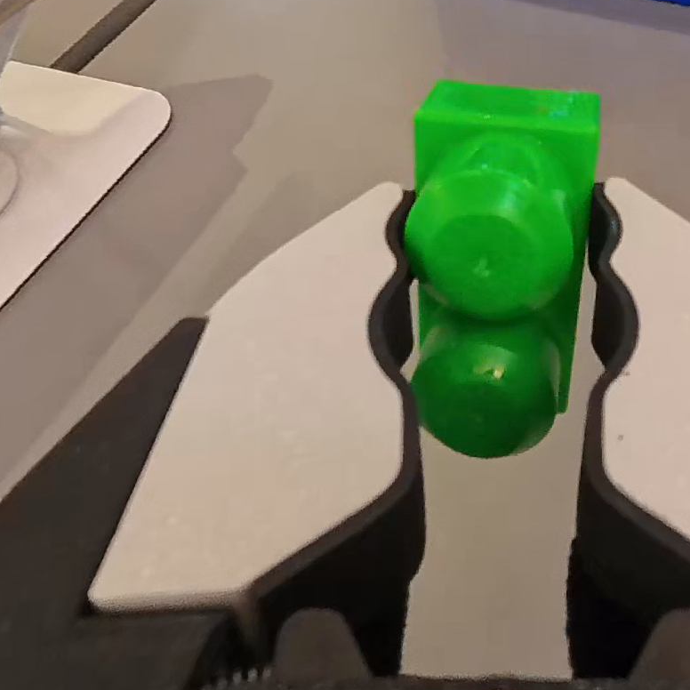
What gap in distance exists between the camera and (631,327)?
86 mm

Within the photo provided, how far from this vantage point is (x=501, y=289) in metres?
0.11

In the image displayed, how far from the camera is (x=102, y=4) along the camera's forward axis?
53.0 cm

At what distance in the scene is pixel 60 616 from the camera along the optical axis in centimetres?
7.1

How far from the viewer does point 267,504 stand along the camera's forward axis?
0.08 meters

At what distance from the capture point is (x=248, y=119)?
0.43 m
